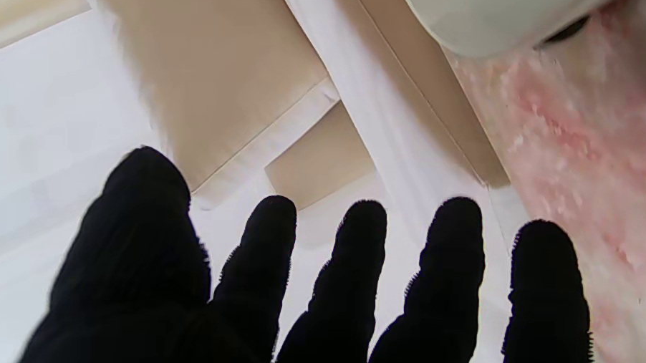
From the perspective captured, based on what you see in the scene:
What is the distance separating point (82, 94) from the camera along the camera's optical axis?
0.481 meters

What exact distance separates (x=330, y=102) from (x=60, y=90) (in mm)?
355

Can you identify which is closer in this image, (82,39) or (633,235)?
(633,235)

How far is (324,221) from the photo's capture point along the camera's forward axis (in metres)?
0.477

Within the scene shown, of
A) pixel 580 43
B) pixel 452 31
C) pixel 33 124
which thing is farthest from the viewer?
pixel 33 124

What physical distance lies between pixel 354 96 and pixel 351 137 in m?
0.052

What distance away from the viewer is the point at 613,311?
40.3cm

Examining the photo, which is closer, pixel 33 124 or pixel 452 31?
pixel 452 31

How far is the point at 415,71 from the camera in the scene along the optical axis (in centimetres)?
47.9

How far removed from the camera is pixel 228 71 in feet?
1.591

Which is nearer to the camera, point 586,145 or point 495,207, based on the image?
point 586,145

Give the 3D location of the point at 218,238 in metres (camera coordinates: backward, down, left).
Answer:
(-0.464, 0.067, 0.126)

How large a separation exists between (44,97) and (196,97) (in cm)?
20.6

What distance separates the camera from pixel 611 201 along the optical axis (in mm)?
331

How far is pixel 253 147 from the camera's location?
1.547ft

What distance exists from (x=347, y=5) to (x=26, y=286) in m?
0.533

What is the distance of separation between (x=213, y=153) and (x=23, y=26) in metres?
0.324

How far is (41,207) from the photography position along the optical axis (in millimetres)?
467

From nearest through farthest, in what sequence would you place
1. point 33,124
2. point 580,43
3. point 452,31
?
point 452,31 → point 580,43 → point 33,124

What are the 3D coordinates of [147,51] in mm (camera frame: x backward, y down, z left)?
(-477, -168, 226)

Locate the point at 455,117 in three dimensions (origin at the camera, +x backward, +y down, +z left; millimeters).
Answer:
(-477, -76, -155)

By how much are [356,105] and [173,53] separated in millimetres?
243

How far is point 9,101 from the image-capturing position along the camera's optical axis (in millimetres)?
472
